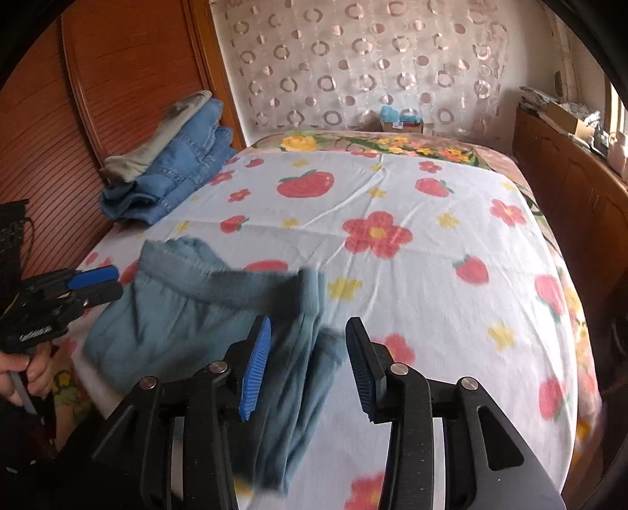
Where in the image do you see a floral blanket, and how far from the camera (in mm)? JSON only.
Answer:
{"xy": [393, 143], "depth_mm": 1078}

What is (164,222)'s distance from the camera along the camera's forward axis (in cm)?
32.4

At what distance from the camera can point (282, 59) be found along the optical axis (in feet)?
4.887

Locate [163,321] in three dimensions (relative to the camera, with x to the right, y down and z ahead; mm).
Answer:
(-119, 51, 170)

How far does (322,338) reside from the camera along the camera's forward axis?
0.492 feet

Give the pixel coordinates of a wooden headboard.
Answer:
(118, 98)

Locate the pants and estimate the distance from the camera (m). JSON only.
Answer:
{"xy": [188, 314], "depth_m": 0.175}

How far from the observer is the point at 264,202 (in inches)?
11.92

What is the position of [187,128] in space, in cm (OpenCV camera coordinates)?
(-20.0, -22.1, 32.4)

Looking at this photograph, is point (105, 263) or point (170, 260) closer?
point (170, 260)

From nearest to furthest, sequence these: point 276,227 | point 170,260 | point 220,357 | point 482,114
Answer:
point 220,357 < point 170,260 < point 276,227 < point 482,114

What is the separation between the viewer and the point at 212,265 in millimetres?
221

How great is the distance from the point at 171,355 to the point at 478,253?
27.5cm

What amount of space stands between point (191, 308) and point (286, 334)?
89mm

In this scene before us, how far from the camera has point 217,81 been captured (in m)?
1.599

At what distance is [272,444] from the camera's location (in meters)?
0.104

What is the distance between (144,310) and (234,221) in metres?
0.154

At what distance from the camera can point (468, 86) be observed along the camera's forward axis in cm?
115.1

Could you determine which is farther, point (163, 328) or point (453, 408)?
point (163, 328)

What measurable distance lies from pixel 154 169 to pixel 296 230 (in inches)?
9.58
